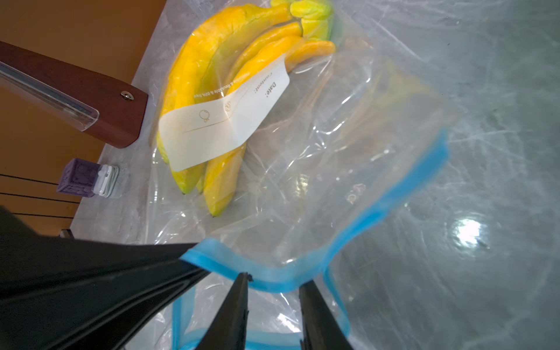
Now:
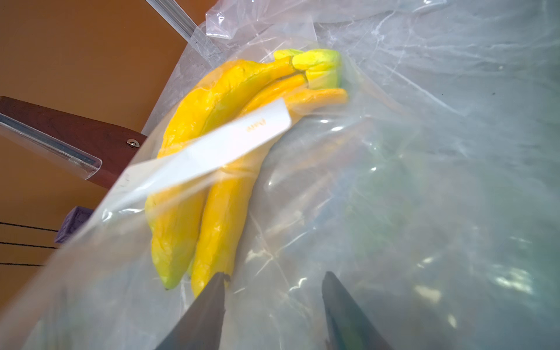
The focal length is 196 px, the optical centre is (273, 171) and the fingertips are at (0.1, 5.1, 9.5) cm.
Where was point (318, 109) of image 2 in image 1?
[311, 58]
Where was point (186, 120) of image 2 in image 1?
[192, 58]
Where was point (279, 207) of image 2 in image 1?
[278, 144]
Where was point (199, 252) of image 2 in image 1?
[209, 171]
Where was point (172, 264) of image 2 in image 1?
[187, 175]
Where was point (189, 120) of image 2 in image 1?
[195, 58]
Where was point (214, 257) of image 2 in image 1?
[222, 177]
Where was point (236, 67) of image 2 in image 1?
[238, 9]
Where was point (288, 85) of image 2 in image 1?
[285, 32]
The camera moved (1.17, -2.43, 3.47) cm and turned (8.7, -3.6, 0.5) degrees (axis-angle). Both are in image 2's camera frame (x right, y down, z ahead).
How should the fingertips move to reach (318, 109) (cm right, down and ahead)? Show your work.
Same point in image 1: (311, 58)
Lens distortion: small, but non-square pixels can throw off triangulation
Depth by eye ~ 16.9 cm
Right of the camera ~ 3.8 cm
Down from the camera ~ -4.9 cm
Offset = (right, down, depth) - fingertips = (3.8, -4.9, 16.9) - (0.1, 5.1, 9.5) = (3.7, -10.0, 7.4) cm
Is that point where the fingertips would close? no
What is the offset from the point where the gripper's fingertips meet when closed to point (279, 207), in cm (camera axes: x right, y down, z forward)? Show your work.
Same point in image 1: (278, 144)
Lens distortion: small, but non-square pixels can throw off triangulation
Depth by eye ~ 16.5 cm
Right of the camera = (x - centre x) * depth / focal length = (279 - 273) * 16.5 / 196 = 0.5 cm
Down from the camera = (y - centre y) * depth / focal length = (207 - 171) * 16.5 / 196 = 3.0 cm
Offset = (right, down, depth) - fingertips = (0.5, 3.0, 16.5) - (0.1, 5.1, 9.5) = (0.4, -2.1, 7.0) cm
Is that point where the fingertips would close? no
